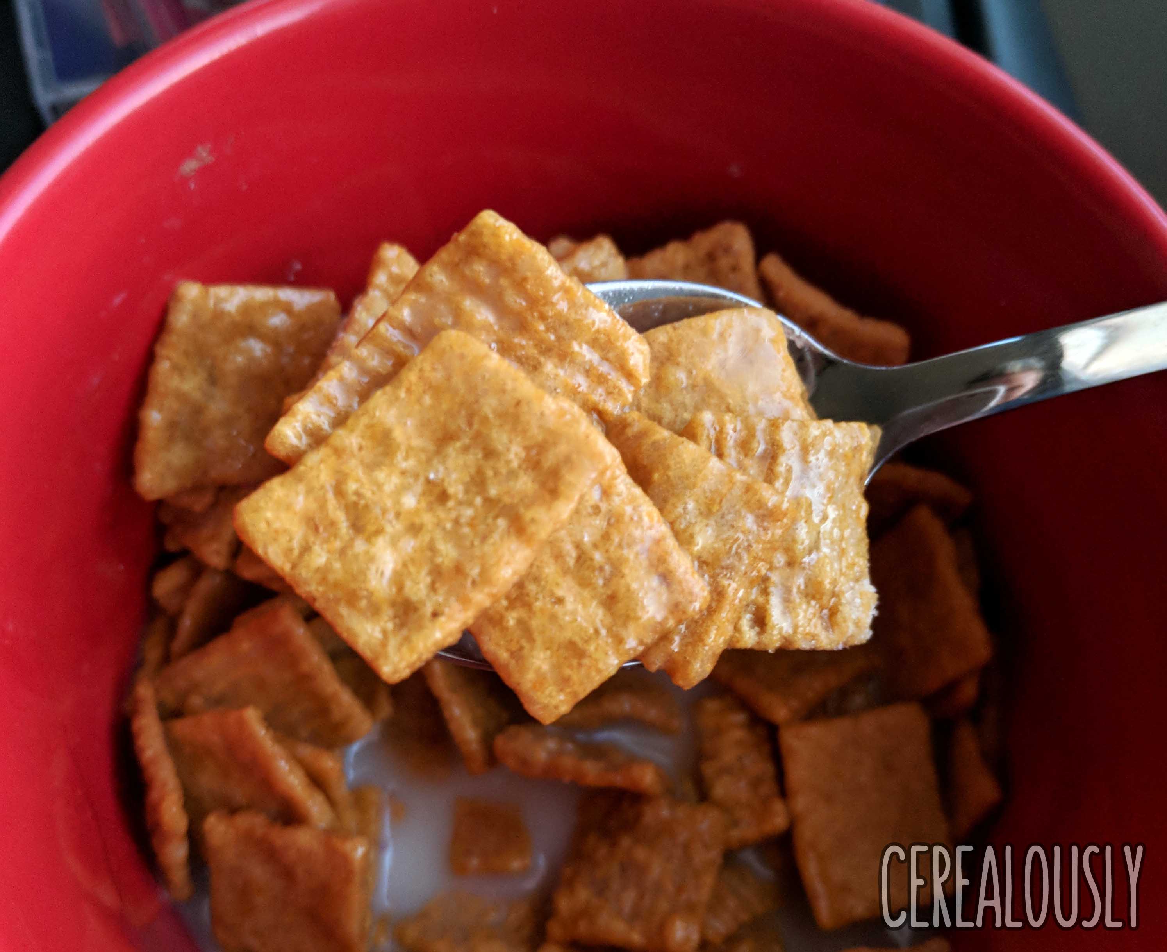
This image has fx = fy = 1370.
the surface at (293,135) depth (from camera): 109 mm
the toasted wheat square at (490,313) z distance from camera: 97 mm
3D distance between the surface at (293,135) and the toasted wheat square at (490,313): 26 mm
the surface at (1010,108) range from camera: 102 mm
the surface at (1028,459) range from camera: 113 mm
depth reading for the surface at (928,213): 111 mm
